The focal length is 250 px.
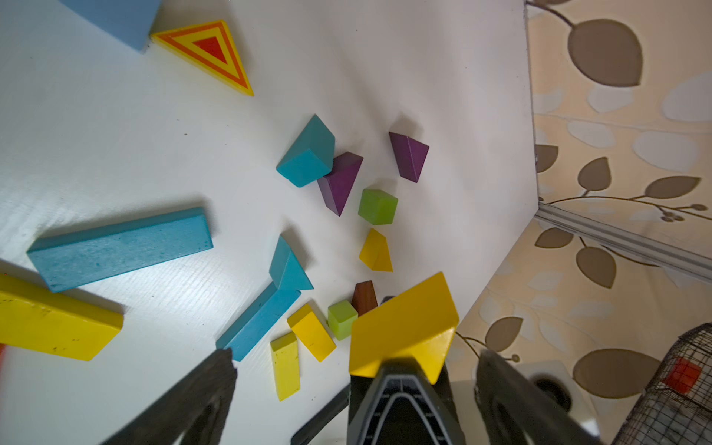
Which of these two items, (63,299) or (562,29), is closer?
(63,299)

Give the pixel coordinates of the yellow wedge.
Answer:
(404, 319)

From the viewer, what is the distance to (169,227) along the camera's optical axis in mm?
175

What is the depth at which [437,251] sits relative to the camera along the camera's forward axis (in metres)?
0.434

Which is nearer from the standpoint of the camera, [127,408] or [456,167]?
[127,408]

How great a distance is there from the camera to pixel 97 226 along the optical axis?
16.3 centimetres

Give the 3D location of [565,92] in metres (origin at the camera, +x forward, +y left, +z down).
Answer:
(0.416, -0.352, -0.203)

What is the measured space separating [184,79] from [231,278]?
0.154 metres

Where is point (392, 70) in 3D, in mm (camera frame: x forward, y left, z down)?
(248, -38, -142)

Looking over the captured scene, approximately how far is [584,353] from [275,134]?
74.3 cm

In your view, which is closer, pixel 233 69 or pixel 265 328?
pixel 233 69

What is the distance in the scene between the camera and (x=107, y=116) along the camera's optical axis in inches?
5.82

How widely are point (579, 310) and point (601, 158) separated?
33.1 centimetres

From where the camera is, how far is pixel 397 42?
0.787 ft

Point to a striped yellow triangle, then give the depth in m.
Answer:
(210, 54), 0.143 m

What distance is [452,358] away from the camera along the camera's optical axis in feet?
2.219

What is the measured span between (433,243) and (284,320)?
0.858 feet

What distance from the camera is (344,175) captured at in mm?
227

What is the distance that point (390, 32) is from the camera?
0.760 feet
